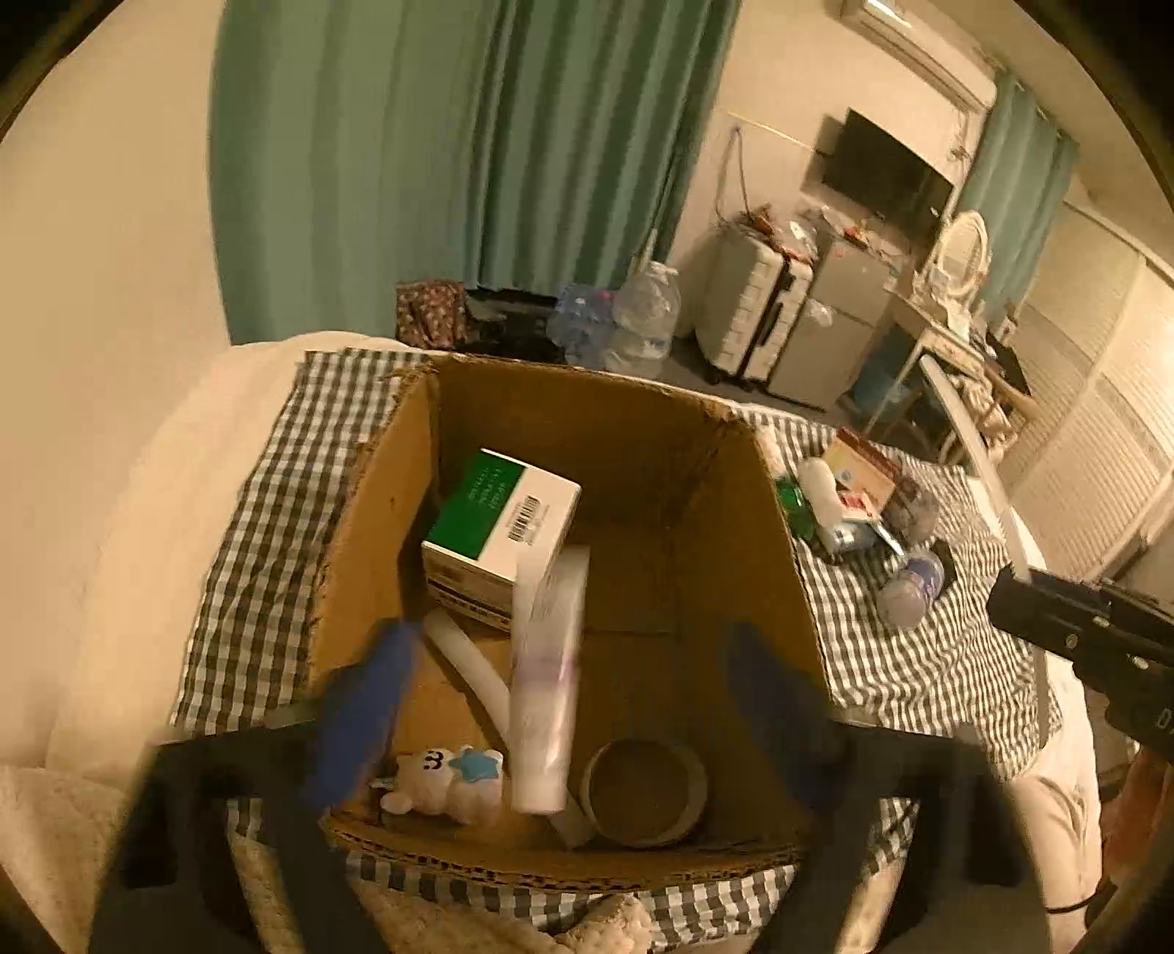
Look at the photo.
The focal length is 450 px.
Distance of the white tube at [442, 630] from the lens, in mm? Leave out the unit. 296
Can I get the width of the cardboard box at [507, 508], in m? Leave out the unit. 0.076
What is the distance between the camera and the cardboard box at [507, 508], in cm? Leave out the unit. 28.6
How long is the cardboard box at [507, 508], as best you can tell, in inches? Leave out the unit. 4.4
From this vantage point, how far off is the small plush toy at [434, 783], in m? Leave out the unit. 0.201
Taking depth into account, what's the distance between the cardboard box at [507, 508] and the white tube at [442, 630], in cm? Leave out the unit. 9.9
